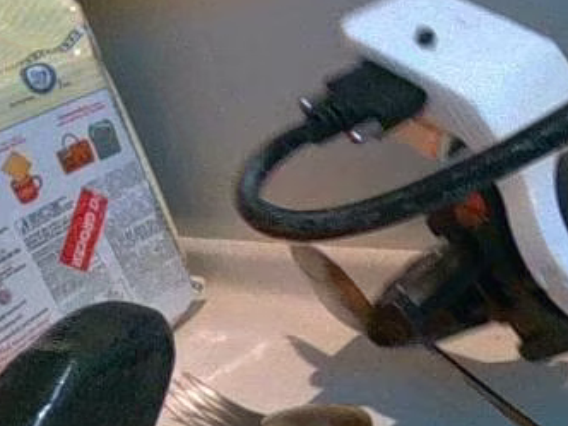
Depth reading at the spot at (247, 363)? -> 35.7 cm
Depth reading at the spot at (389, 390)? -> 29.2 cm
Depth reading at the spot at (508, 48)? -> 17.3 cm
Depth reading at the spot at (127, 240)? -> 39.1 cm
Depth reading at the spot at (163, 207)? -> 41.7 cm
Depth reading at the spot at (76, 368)? -> 7.4 cm
